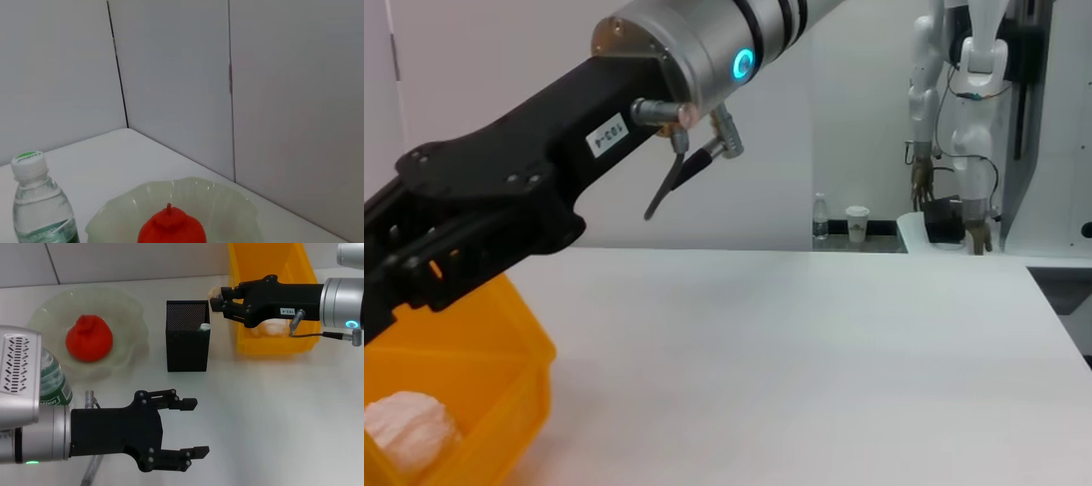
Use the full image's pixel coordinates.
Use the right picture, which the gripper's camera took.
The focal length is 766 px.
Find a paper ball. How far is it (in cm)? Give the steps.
Pixel: (409, 422)
Edges: (386, 398), (437, 457)
Size in pixels = √((437 − 386)² + (457 − 398)²) = 78 px
Physical size ≈ 4.1 cm
Depth = focal length × physical size / size in pixels = 766 × 4.1 / 78 = 40.3 cm
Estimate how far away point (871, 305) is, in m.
0.62
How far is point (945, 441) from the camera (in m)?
0.45
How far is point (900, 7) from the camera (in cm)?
246.2
